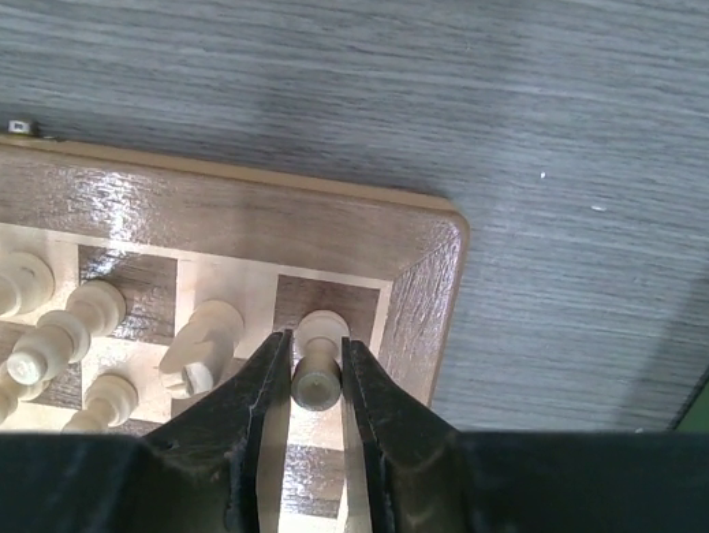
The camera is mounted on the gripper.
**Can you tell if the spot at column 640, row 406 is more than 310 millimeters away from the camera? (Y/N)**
N.

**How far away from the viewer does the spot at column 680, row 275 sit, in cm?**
The depth of the spot at column 680, row 275 is 18.5 centimeters.

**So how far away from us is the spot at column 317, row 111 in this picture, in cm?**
The spot at column 317, row 111 lies at roughly 16.7 centimeters from the camera.

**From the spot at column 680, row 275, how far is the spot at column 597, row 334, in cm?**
Measured in 3D, the distance from the spot at column 680, row 275 to the spot at column 597, row 334 is 3.3 centimeters.

